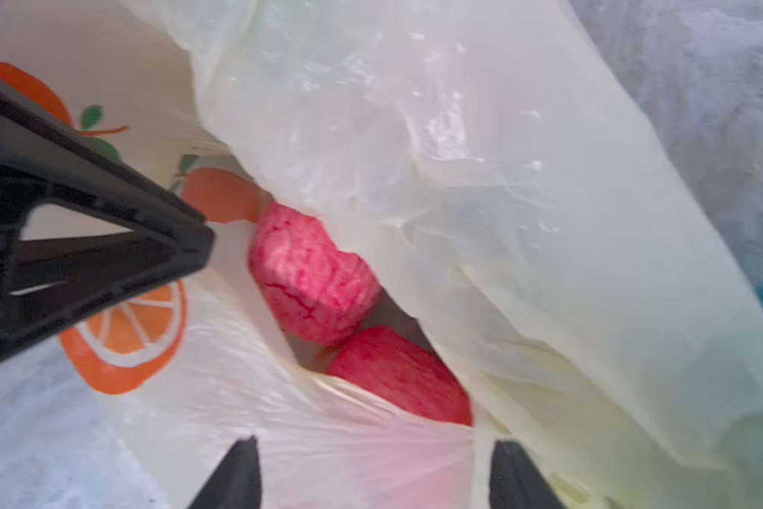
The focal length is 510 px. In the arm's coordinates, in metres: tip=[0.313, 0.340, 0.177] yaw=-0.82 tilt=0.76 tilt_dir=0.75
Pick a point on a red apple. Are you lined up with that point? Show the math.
Red apple: pixel (401, 370)
Where the gripper would land, going straight down: (390, 407)
Offset right in the image ≈ 0.005 m
Offset up in the image ≈ 0.013 m
Image right, in the arm's axes = (cos(yaw), sin(yaw)) = (cos(-0.82), sin(-0.82)) = (0.682, -0.731)
Image up, in the arm's axes = (-sin(yaw), cos(yaw)) = (0.731, 0.682)
Move = offset right × image right + offset up × image up = 0.005 × (0.682, -0.731) + 0.013 × (0.731, 0.682) = (0.013, 0.005) m
New position = tip + move = (0.313, 0.340) + (0.013, 0.005) = (0.326, 0.345) m
Distance to move = √(0.013² + 0.005²) = 0.014 m
Lined up (within 0.02 m)? 0.014 < 0.02, so yes
